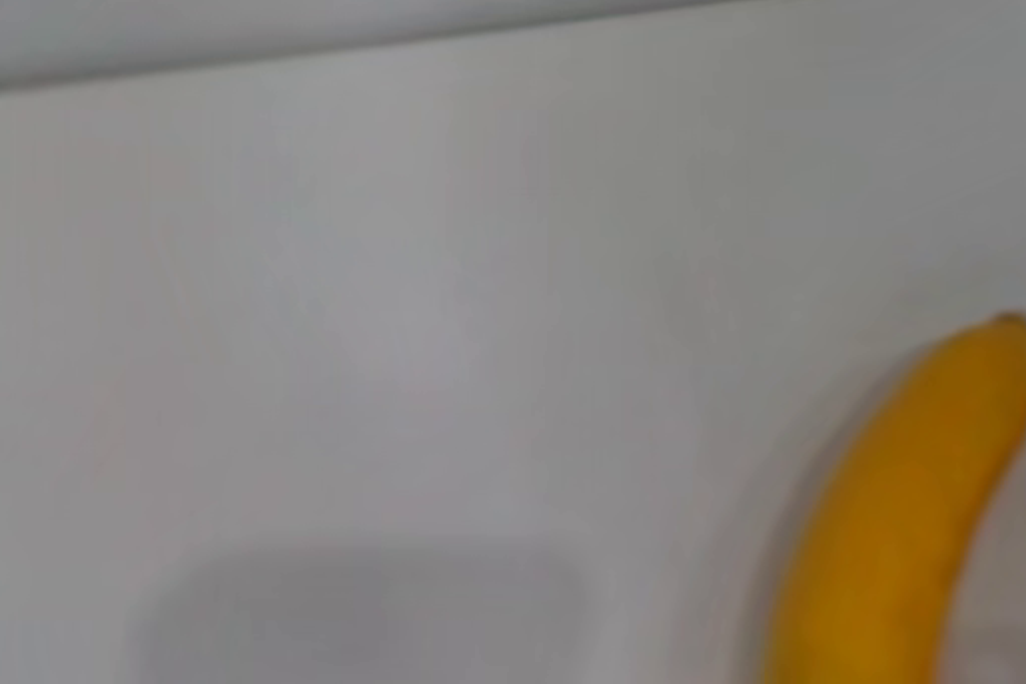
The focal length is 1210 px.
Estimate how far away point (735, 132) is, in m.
0.442
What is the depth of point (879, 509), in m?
0.315
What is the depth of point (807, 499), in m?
0.356
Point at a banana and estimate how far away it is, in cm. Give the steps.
Position in the image: (907, 527)
Edges: (832, 475), (975, 530)
Size in pixels = √((975 - 832)² + (530 - 475)²) = 153 px
True size ≈ 3.9 cm
Distance = focal length × true size / size in pixels = 1210 × 3.9 / 153 = 30.8 cm
